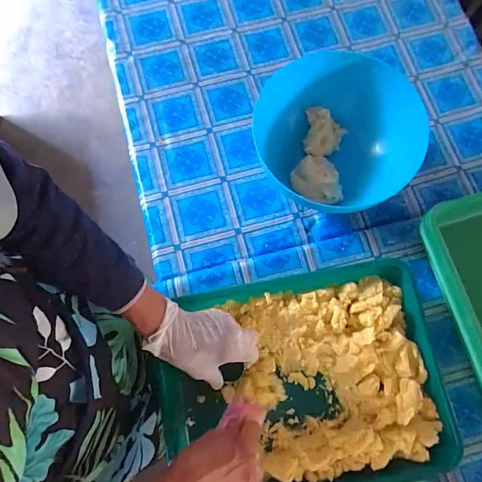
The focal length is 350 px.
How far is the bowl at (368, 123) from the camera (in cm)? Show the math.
Opposite edges: (252, 130), (430, 130)
True span ≈ 28.1 cm
Span in the image = 430 - 252 = 178 px
Distance from the camera = focal length * true span / span in the image = 350 * 28.1 / 178 = 55.3 cm
